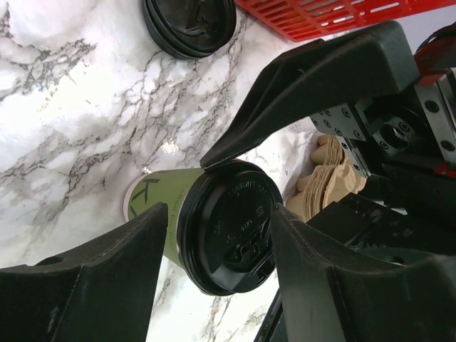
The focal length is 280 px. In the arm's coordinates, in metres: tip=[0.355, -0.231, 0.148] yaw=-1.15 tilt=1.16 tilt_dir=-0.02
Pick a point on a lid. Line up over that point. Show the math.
Lid: pixel (190, 28)
Where the gripper would land: (201, 209)
Offset right in the picture ≈ 0.051 m, after correcting for the viewing angle (in raw pixels, the point is left of the landing spot)
Offset up in the picture ≈ 0.172 m
Picture right, in the arm's axes = (cos(yaw), sin(yaw)) = (cos(-1.15), sin(-1.15)) = (0.408, -0.913)
Picture up, in the arm's axes = (-sin(yaw), cos(yaw)) = (0.913, 0.408)
Move = offset right * picture right + offset up * picture up = 0.051 * (0.408, -0.913) + 0.172 * (0.913, 0.408) = (0.178, 0.024) m
Goal = tip + move = (0.355, -0.231) + (0.178, 0.024) = (0.533, -0.207) m
Distance to move = sqrt(0.178^2 + 0.024^2) = 0.180 m
Lined up before moving (within 0.02 m)? 0.180 >= 0.02, so no
